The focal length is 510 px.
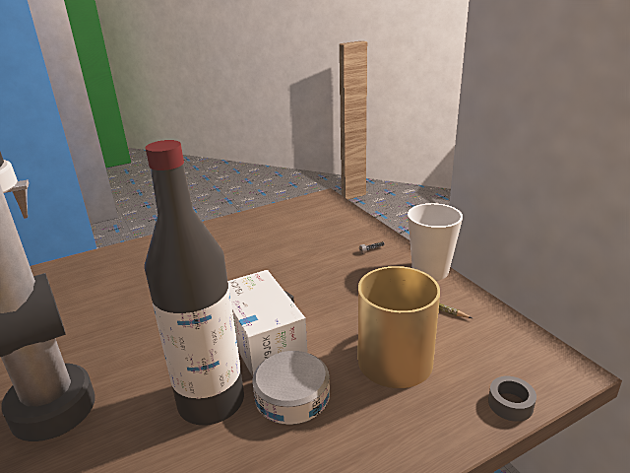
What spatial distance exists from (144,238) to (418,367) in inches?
22.53

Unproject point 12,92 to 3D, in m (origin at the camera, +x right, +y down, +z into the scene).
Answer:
(-0.965, -0.460, 1.633)

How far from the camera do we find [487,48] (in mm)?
1080

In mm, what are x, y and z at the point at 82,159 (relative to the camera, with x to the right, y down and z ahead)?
(-1174, -390, 2584)

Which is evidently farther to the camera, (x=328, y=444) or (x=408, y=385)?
(x=408, y=385)

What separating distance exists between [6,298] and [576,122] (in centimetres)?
93.9

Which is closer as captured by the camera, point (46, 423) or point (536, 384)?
point (46, 423)

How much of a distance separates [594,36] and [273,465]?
2.790 feet

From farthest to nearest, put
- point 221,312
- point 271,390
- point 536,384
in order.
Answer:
1. point 536,384
2. point 271,390
3. point 221,312

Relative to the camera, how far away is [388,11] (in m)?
2.663

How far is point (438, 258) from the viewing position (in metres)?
0.753

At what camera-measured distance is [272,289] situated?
2.165 ft

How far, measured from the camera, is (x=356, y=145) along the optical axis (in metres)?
2.763

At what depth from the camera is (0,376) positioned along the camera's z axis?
631mm

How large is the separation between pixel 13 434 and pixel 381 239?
0.595 metres

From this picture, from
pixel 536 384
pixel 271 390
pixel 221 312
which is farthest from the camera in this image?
pixel 536 384

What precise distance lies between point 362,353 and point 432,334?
84 millimetres

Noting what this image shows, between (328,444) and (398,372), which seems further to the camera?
(398,372)

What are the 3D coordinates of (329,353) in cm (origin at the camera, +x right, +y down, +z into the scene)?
(1.8, 14.7, 64.5)

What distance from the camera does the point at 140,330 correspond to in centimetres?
70.0

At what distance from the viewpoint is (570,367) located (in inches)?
23.94

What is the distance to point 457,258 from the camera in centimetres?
134.9

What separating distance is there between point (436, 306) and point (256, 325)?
206mm
